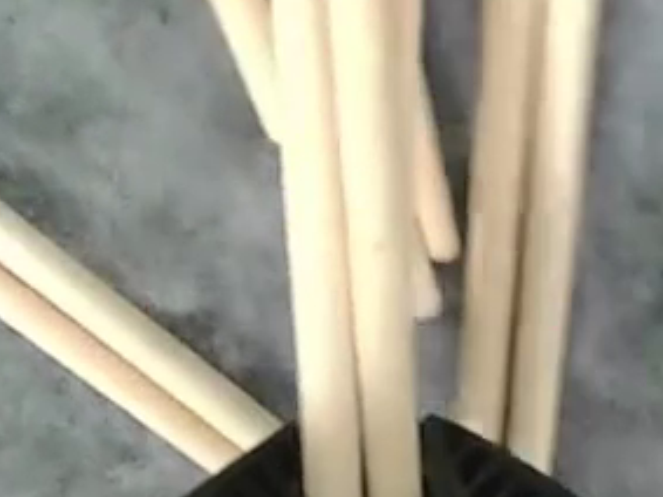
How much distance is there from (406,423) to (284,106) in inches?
1.38

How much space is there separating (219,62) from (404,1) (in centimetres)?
3.4

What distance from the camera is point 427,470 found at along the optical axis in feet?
0.379

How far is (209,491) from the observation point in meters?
0.108

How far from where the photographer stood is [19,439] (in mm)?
151

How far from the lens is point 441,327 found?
130 millimetres

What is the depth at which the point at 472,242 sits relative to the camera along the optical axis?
0.121m

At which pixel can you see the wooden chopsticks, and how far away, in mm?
(378,41), 93 mm

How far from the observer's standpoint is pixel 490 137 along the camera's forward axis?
0.113m

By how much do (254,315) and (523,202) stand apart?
1.50 inches

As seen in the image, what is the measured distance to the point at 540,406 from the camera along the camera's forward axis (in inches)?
5.01

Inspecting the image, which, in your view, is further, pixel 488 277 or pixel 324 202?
pixel 488 277

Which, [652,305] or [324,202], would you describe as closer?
[324,202]

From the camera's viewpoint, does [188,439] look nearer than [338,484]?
No

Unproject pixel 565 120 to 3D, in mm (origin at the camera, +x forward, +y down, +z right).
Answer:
(111, -14, 25)

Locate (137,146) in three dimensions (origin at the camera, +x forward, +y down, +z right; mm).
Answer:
(128, -12, -22)

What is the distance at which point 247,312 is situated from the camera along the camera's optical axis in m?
0.135

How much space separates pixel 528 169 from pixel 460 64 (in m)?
0.014
